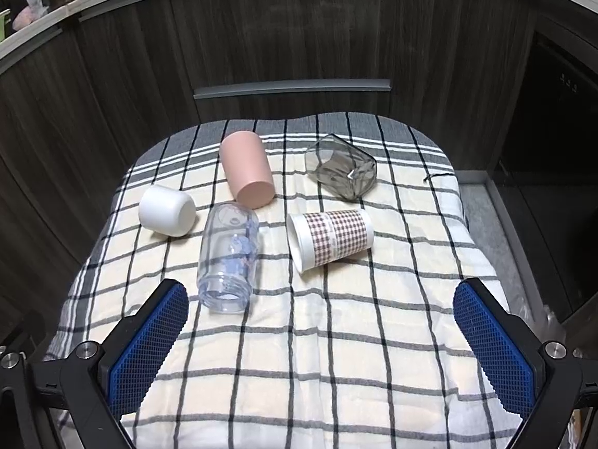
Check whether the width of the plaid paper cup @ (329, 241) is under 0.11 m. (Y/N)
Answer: Y
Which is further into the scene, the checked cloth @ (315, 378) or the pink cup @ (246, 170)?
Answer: The pink cup
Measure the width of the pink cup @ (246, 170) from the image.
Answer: About 0.07 m
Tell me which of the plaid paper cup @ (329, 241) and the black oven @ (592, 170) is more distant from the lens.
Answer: The black oven
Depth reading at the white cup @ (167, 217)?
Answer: About 0.39 m
